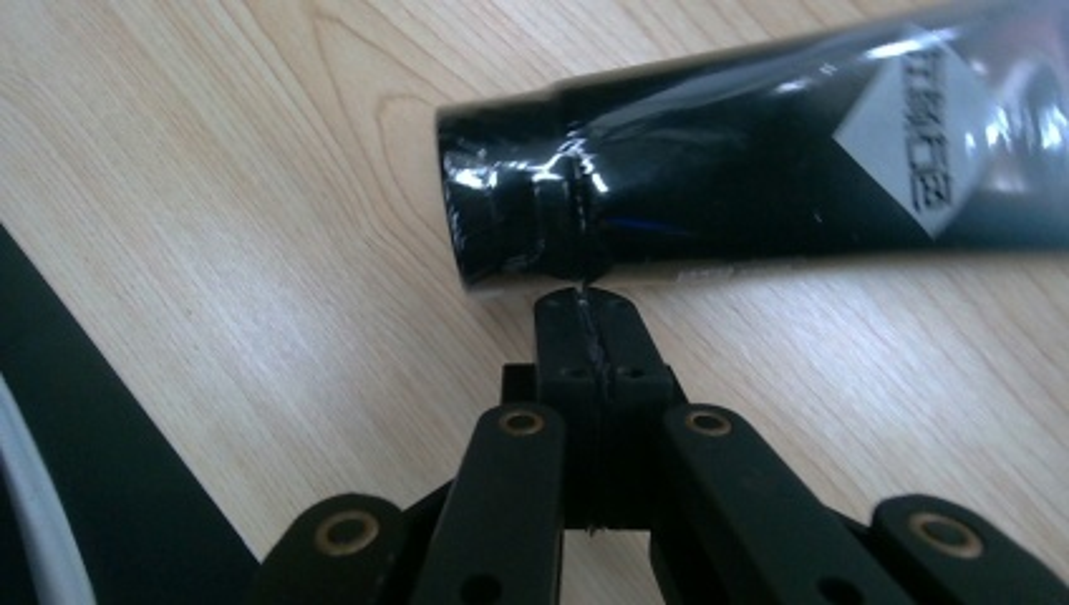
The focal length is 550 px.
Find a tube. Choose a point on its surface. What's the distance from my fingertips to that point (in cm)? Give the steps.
Where the fingertips would meet: pixel (577, 334), depth ≈ 11.2 cm
Tube: pixel (871, 137), depth ≈ 9.8 cm
Ahead = object depth − fingertip depth = 9.8 − 11.2 = -1.4 cm
Right of the fingertips ≈ 5.2 cm
Down from the fingertips ≈ -3.6 cm
Distance = √(ahead² + right² + down²) = √((-1.4)² + 5.2² + (-3.6)²) = 6.5 cm
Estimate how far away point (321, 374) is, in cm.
13.6
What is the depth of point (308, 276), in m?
0.136
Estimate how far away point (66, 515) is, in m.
0.144
